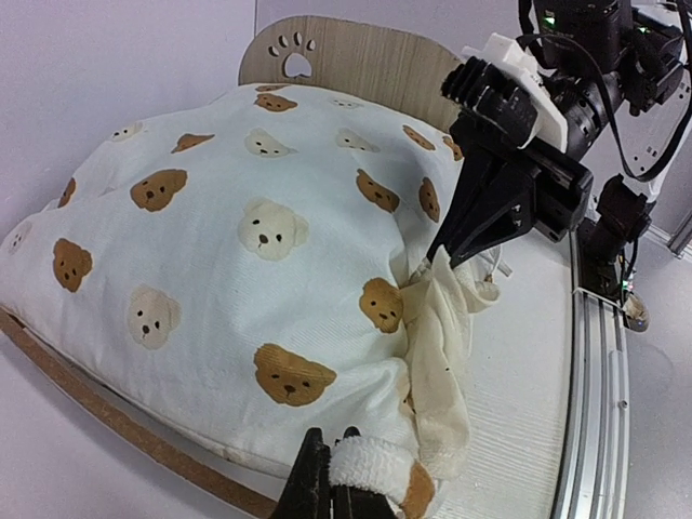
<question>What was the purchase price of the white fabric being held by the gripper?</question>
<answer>The purchase price of the fabric cannot be determined from the photo.</answer>
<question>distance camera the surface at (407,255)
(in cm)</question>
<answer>The surface at (407,255) sits about 23.5 cm away.</answer>
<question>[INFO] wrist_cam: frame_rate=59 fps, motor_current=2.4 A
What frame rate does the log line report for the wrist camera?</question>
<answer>The log line reports a frame rate of 59 fps.</answer>
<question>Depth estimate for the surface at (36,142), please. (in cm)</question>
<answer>Close to 38.6 cm.</answer>
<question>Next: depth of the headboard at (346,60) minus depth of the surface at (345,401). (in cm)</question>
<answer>27.3 cm.</answer>
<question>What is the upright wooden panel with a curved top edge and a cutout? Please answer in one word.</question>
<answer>Headboard</answer>
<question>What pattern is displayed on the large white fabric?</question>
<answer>The fabric displays a pattern of bear faces in brown and cream.</answer>
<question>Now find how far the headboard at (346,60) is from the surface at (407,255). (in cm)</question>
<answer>Estimated: 34.0 cm.</answer>
